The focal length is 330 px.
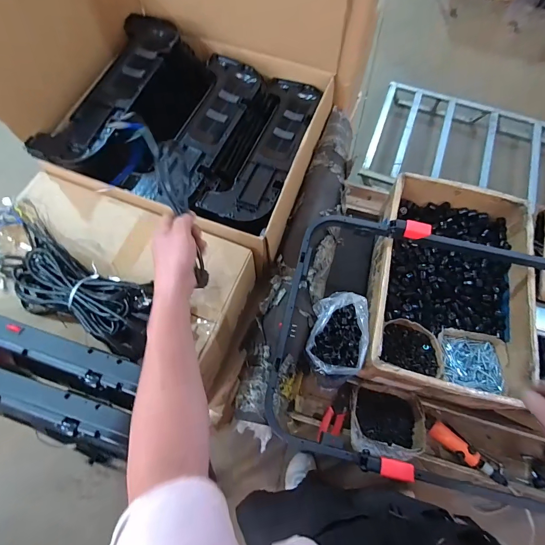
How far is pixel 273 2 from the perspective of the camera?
0.79 m

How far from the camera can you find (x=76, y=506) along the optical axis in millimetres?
1374

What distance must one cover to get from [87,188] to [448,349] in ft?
3.06

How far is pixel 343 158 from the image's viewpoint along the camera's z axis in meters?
0.90

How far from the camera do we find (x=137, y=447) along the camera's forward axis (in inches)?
15.60

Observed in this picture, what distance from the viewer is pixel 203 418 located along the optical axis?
1.471 ft

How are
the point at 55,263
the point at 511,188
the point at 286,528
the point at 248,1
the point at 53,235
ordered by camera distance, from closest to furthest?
1. the point at 286,528
2. the point at 55,263
3. the point at 53,235
4. the point at 248,1
5. the point at 511,188

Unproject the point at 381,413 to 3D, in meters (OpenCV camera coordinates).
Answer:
(0.262, 0.340, 0.798)

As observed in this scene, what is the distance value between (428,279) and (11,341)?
0.90m

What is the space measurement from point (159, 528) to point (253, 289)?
552mm

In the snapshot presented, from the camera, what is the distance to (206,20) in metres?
0.88

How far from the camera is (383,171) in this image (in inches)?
72.42

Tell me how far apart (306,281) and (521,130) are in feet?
7.26

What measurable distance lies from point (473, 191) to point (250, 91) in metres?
0.65

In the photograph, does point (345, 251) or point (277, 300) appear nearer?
point (277, 300)

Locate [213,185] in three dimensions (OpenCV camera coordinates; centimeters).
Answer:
(-14.2, -21.2, 80.9)

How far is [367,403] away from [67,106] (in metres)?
1.01

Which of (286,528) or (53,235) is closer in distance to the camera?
(286,528)

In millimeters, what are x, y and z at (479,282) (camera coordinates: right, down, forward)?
(534, 27, 842)

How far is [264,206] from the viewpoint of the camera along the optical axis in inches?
30.42

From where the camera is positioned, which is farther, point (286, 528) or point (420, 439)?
point (420, 439)

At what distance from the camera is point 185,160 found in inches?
31.01

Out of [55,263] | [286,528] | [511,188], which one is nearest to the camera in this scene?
[286,528]
